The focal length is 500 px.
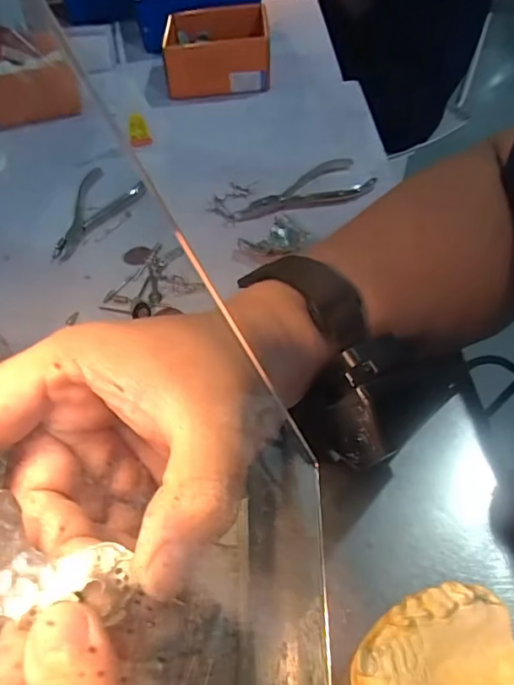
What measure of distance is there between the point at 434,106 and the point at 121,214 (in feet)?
3.184

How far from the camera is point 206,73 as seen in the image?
613mm

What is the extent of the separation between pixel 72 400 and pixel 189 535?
0.061 metres

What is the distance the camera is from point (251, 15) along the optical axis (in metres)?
0.686

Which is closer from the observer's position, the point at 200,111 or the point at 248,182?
the point at 248,182

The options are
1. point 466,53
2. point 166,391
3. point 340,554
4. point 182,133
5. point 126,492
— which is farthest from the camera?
point 466,53

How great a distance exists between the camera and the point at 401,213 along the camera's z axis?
0.982 ft

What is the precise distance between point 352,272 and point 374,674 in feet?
0.548

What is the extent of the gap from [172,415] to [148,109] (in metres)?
0.519

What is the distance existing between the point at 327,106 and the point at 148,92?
0.753 ft

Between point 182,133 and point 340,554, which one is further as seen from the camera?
point 182,133

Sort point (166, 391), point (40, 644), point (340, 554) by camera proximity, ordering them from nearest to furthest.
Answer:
1. point (40, 644)
2. point (166, 391)
3. point (340, 554)

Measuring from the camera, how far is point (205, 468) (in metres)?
0.134

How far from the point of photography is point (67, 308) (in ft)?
1.212

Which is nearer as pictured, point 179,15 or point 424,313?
point 424,313

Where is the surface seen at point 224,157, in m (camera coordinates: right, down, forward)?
(-0.033, -0.180, 0.509)

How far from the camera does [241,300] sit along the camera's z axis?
21.3 centimetres

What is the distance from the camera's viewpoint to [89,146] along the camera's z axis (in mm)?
530

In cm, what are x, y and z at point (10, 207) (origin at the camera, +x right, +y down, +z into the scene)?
(-22.7, -12.3, 45.4)

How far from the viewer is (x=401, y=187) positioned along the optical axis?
31.9 centimetres

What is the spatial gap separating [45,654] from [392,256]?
0.731 feet

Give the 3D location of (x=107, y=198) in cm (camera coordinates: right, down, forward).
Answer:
(-13.6, -12.9, 45.5)

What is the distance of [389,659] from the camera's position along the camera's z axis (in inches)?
7.17
